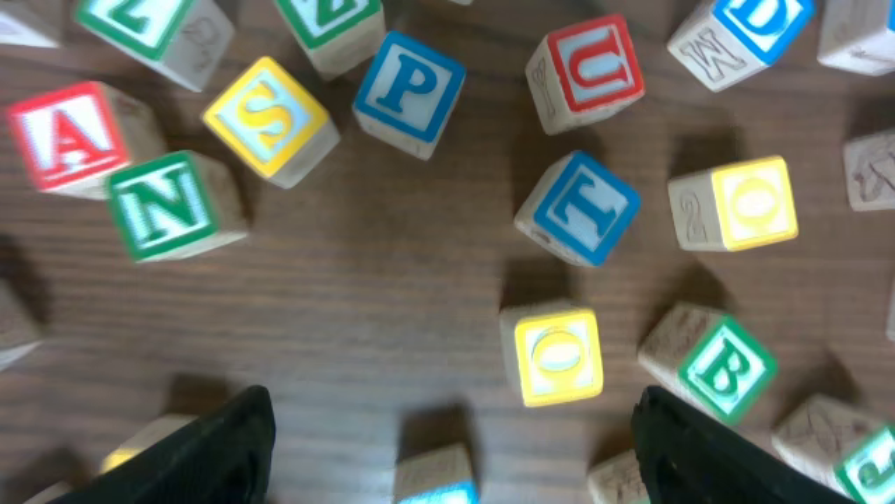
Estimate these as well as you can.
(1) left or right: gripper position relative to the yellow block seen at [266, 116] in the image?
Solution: right
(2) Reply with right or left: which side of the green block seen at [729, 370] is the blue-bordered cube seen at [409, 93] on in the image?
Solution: left
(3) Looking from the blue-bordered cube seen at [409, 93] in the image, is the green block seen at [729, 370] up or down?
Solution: down
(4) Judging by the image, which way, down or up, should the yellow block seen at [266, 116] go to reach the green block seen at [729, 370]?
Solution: down
